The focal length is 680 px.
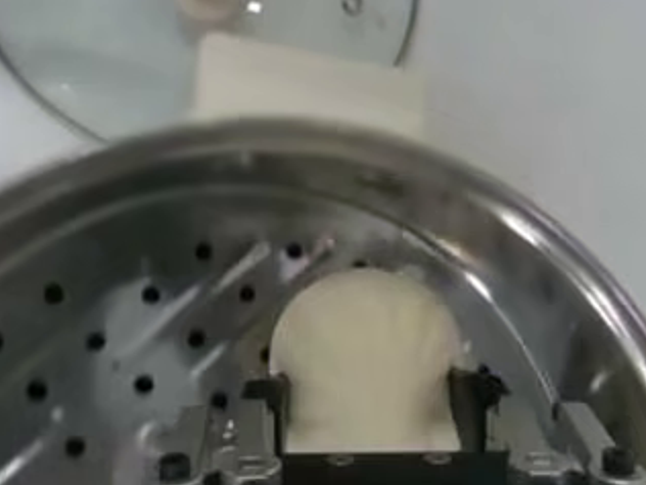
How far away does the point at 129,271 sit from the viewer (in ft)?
0.812

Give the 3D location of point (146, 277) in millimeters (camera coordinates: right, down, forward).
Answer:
(-65, 13, 249)

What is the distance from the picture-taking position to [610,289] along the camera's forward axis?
8.53 inches

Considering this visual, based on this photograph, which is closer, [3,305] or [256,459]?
[256,459]

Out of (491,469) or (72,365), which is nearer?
(491,469)

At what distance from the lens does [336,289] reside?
23.9 centimetres

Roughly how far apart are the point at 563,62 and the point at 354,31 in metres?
0.160

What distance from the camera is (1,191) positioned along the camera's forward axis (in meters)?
0.172

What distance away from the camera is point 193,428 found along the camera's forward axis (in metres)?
0.172

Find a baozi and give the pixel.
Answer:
(362,359)

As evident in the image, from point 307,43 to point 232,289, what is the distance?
0.750 ft

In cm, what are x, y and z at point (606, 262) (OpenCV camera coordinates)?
(20.3, 1.4, 47.5)

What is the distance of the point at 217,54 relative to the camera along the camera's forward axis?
219 millimetres

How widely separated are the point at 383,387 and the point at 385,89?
0.331 ft

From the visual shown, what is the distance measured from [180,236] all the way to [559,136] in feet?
1.062

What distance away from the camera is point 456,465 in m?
0.158

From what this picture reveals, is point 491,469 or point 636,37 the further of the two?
point 636,37

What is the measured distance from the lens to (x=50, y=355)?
0.237 metres
